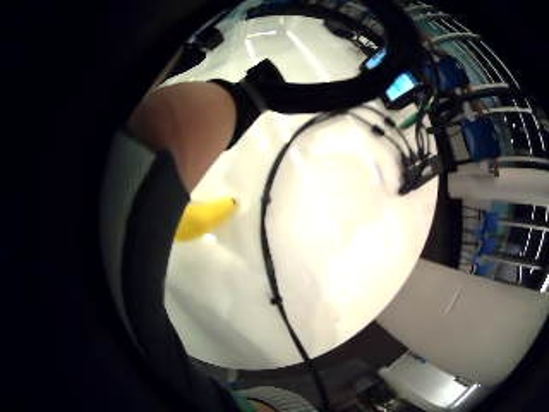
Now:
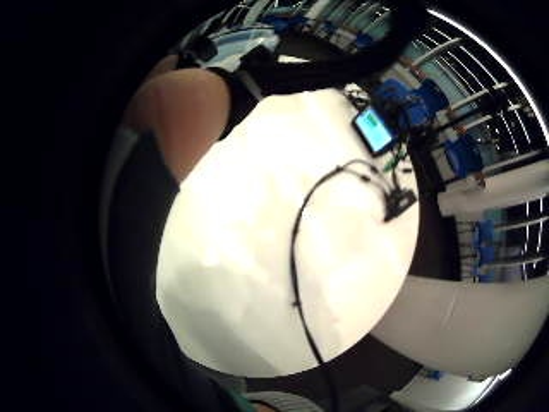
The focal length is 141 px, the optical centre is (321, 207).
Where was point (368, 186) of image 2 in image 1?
[380, 141]
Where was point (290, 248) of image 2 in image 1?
[260, 222]
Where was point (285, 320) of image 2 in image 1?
[260, 315]
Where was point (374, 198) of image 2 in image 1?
[388, 159]
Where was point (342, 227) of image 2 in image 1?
[341, 193]
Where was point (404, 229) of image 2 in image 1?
[420, 204]
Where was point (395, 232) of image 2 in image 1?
[410, 207]
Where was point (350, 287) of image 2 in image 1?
[348, 277]
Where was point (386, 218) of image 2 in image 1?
[402, 189]
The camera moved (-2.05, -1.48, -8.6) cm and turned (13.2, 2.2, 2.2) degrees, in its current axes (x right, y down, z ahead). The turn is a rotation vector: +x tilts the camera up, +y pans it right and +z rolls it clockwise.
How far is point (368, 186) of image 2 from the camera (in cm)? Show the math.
In image 1: (380, 141)
Lens distortion: too large to triangulate
Estimated depth ≈ 33.2 cm
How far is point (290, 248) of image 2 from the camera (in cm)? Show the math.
In image 1: (260, 222)
Lens distortion: small
Without the rotation = (260, 222) rotated by (-13.2, -2.2, -2.2) degrees = (251, 260)
Shift in x = 251 − 290 = -39 px
Pixels from centre = 251 − 321 = -70 px
Depth = (focal length × move right − pixels from centre × move ahead) / shift = (141 × (-2.05) − (-70) × (-8.6)) / (-39) = (-289.05 − 602) / (-39) = -891.05 / (-39) = 22.8 cm
